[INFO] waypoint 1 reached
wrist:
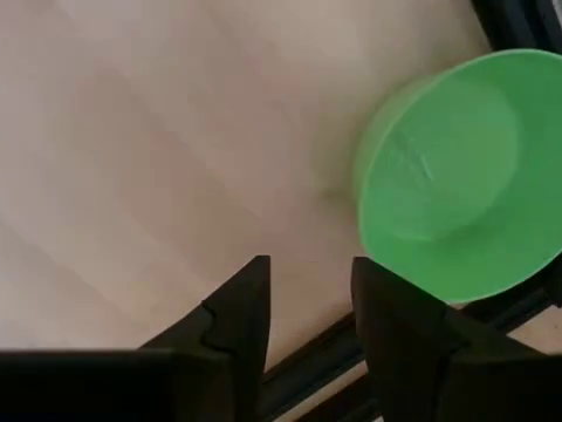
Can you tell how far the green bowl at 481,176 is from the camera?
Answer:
The camera is 0.212 metres from the green bowl at 481,176.
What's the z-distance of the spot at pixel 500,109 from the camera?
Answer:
Its depth is about 0.197 metres.
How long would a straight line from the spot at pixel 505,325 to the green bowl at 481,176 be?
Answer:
Roughly 0.102 metres in a straight line.
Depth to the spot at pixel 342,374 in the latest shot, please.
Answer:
Close to 0.246 metres.
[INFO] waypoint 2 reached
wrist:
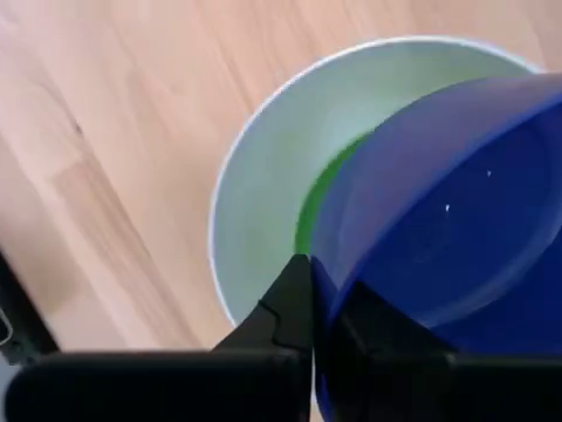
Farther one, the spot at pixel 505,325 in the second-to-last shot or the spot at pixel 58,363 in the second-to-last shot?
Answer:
The spot at pixel 505,325 in the second-to-last shot is farther.
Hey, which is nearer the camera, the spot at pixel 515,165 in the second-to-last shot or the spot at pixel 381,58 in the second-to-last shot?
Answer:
The closer one is the spot at pixel 381,58 in the second-to-last shot.
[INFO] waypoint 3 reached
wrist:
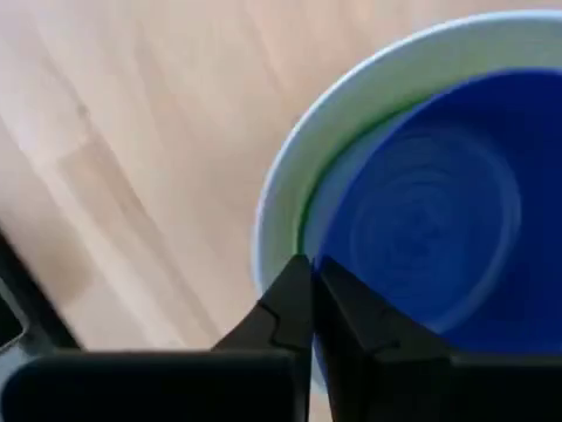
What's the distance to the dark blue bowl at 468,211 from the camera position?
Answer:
0.158 metres or so.
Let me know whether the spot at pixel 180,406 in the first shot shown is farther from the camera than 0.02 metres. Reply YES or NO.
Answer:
YES
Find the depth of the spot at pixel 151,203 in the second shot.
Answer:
Approximately 0.222 metres.
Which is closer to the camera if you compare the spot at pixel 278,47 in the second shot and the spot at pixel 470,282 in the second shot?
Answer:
It's the spot at pixel 470,282 in the second shot.
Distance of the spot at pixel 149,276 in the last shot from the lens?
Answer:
About 0.220 metres from the camera.
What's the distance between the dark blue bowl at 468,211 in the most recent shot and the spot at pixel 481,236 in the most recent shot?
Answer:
Straight line: 0.012 metres.
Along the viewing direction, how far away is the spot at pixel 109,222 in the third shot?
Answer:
0.216 metres from the camera.
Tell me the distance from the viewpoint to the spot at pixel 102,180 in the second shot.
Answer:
0.224 metres from the camera.
